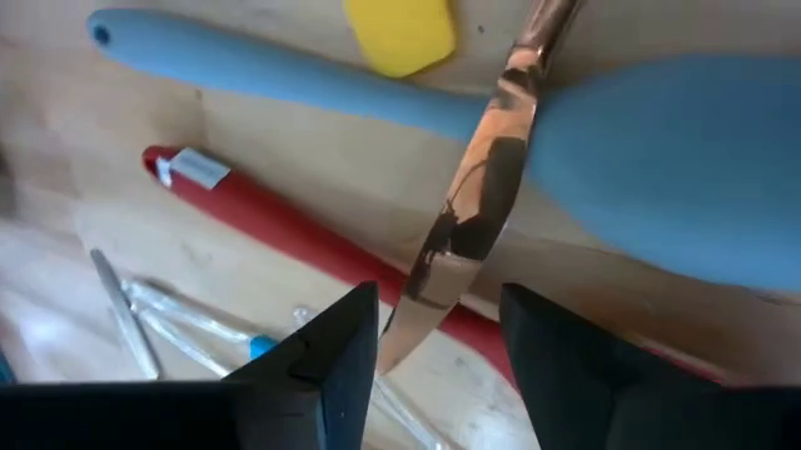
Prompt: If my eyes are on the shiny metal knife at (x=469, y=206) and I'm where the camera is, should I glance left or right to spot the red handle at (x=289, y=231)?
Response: Left

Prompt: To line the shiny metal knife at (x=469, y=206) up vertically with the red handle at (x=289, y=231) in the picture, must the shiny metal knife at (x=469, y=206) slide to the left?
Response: Yes

